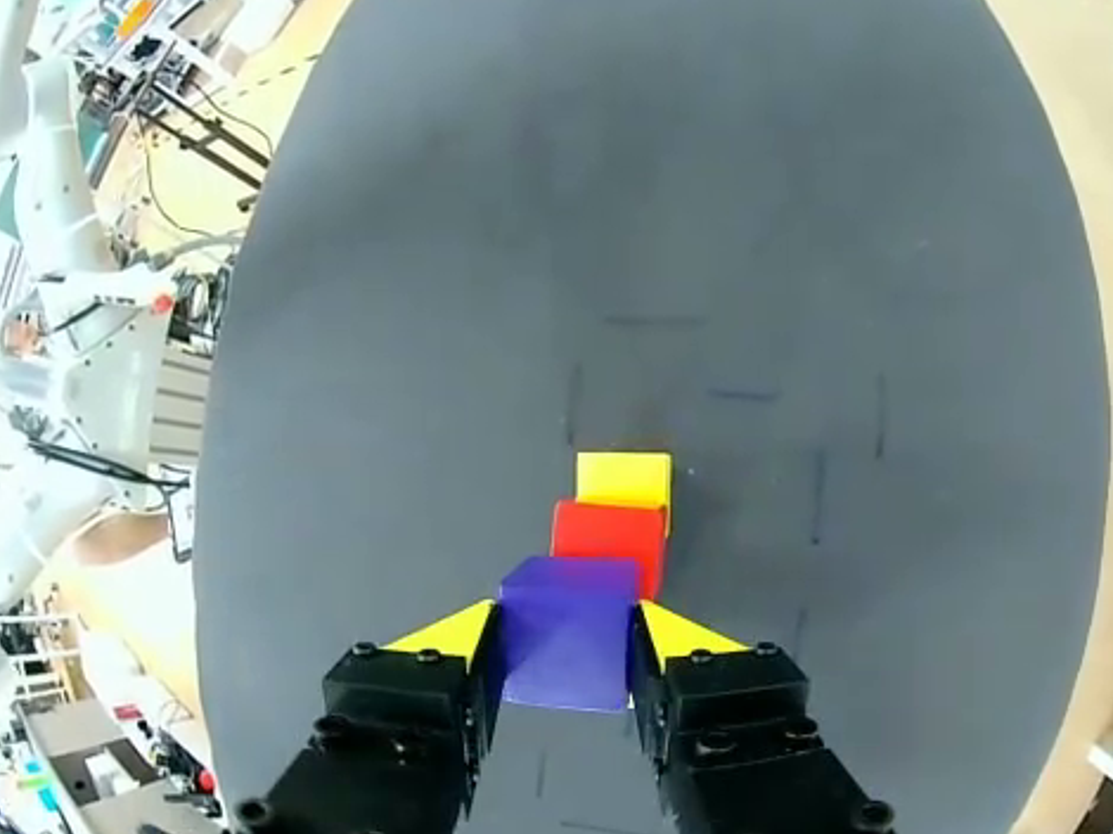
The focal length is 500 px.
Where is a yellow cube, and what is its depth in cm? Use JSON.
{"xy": [621, 482], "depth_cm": 16.4}
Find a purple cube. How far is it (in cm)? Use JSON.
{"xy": [564, 638], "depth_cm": 10.2}
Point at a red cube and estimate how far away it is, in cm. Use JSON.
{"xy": [609, 546], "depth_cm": 12.4}
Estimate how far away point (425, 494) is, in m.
0.279
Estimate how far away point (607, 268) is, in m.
0.268
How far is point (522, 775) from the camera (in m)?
0.247
